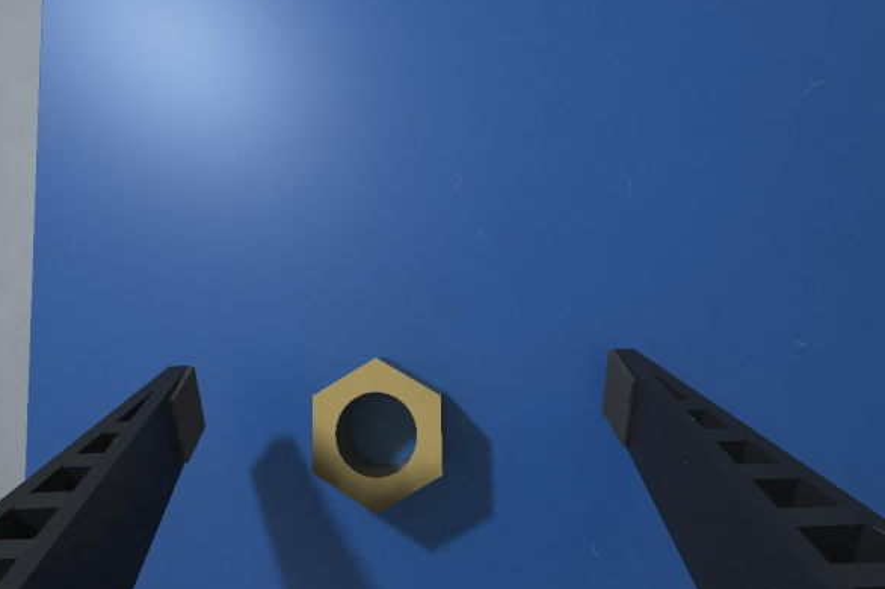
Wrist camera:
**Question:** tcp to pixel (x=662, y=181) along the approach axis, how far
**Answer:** Only counting the approach direction, pixel (x=662, y=181) is forward of the fingertip plane by 3.0 cm.

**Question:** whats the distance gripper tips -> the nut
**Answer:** Measured at the fingertips, my distance to the nut is 2.2 cm.

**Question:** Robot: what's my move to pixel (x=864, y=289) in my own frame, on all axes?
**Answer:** The fingertips will meet pixel (x=864, y=289) after a gripper-frame move of 11.7 cm right, 2.2 cm up and 0.9 cm forward.

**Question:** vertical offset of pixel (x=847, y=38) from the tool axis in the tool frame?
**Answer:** In the gripper frame, the vertical correction needed to align with pixel (x=847, y=38) is 8.2 cm up.

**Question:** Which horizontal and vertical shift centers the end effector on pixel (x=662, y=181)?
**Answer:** Lining the jaws up with pixel (x=662, y=181) requires a translation of 7.1 cm right and 4.5 cm up.

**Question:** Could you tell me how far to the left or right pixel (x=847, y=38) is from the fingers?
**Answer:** The off-center distance of pixel (x=847, y=38) from the gripper centerline is 12.2 cm right.

